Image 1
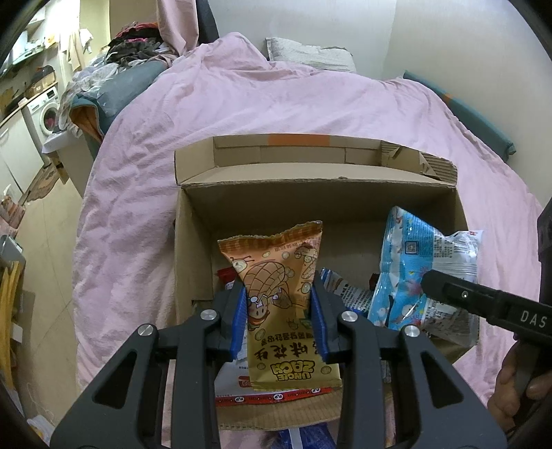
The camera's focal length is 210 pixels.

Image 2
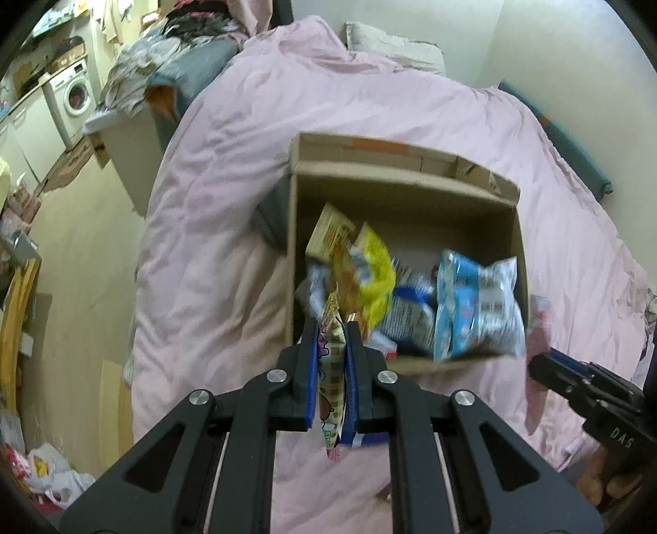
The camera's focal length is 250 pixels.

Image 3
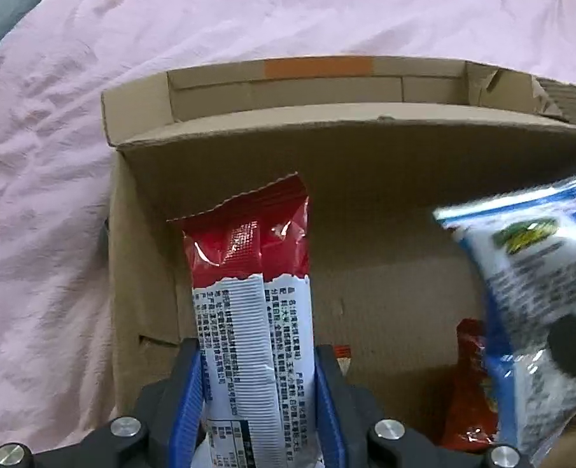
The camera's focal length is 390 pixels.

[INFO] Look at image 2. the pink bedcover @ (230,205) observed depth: 35.3 cm
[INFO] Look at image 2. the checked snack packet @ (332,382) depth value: 10.4 cm
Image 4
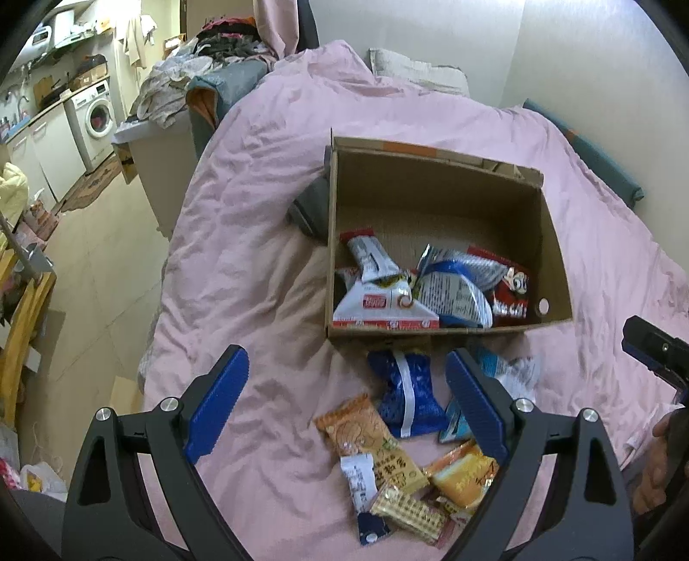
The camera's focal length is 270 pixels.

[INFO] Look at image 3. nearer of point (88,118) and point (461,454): point (461,454)
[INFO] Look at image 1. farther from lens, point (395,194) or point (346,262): point (346,262)
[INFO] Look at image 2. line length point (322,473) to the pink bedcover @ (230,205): 37.4 cm
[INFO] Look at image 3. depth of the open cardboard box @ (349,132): 17.5 cm
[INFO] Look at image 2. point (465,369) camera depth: 28.8 cm
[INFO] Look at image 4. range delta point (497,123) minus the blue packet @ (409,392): 62.6 cm
